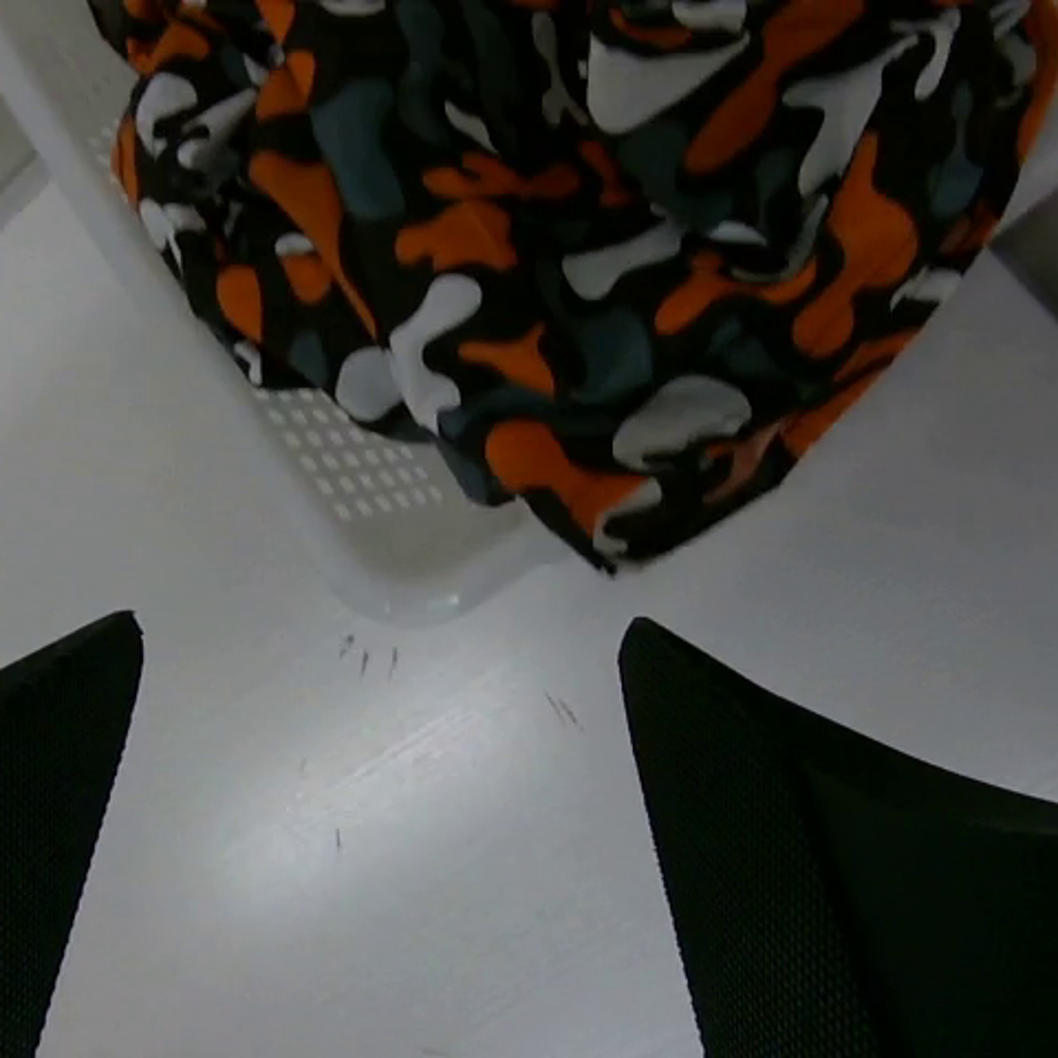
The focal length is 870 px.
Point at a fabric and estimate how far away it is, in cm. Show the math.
Position in the image: (605, 247)
Edge pixels: (184, 284), (955, 284)
Span in pixels = 955 - 184 = 771 px
True span ≈ 20.5 cm
Depth = focal length * true span / span in pixels = 870 * 20.5 / 771 = 23.1 cm
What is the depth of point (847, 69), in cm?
19.9
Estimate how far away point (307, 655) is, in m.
0.39
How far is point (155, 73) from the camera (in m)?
0.27
